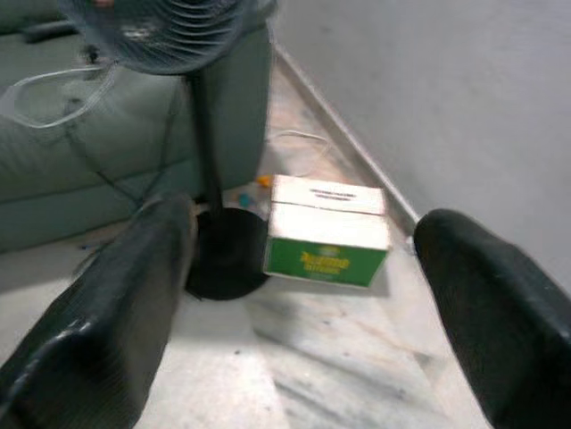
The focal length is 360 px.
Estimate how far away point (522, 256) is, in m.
0.071
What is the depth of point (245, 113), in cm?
87.9
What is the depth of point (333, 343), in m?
0.824
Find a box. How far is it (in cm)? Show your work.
Position in the image: (327, 234)
Edges: (269, 224), (389, 240)
Span in the image = √((389 - 269)² + (240 - 224)²) = 121 px
True span ≈ 27.2 cm
Depth = focal length · true span / span in the image = 360 · 27.2 / 121 = 80.9 cm
